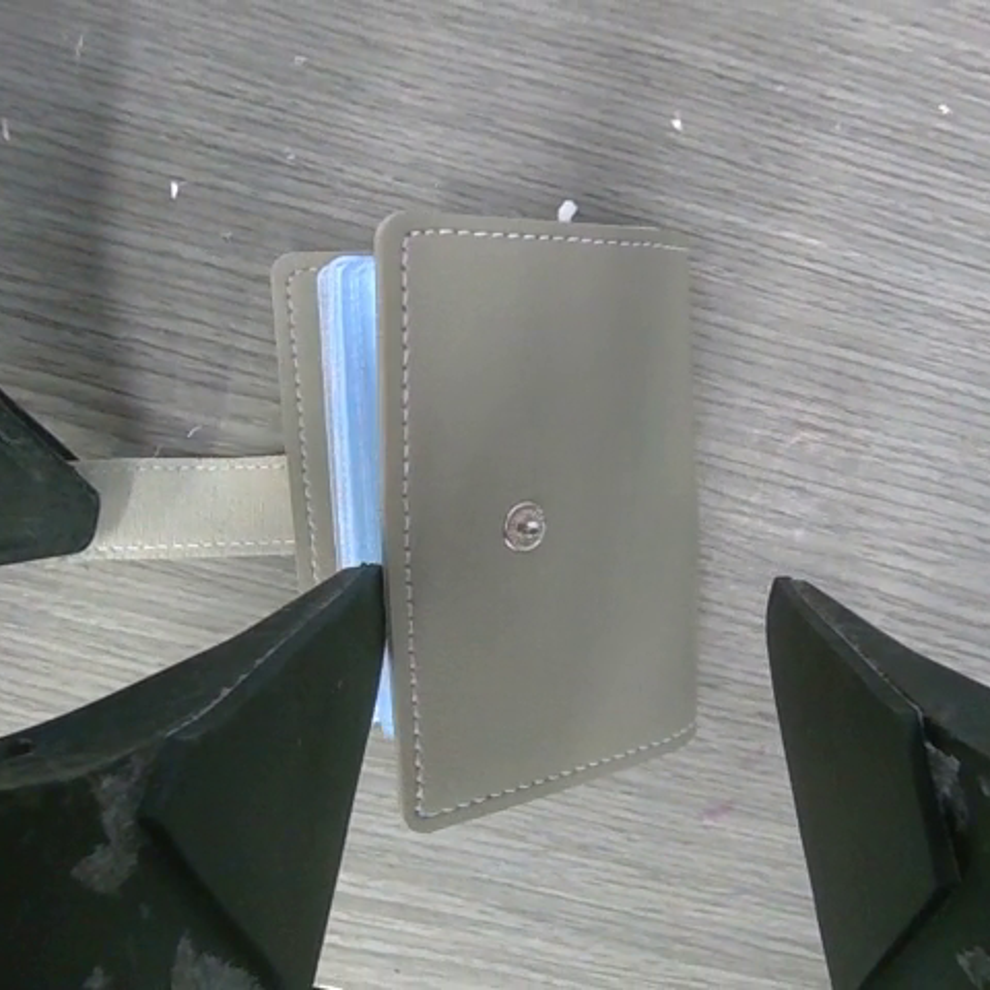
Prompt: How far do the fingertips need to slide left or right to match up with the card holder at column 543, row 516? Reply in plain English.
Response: Estimate: 0.5 cm left.

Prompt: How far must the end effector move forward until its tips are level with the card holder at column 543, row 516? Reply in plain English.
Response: Still 1.7 cm.

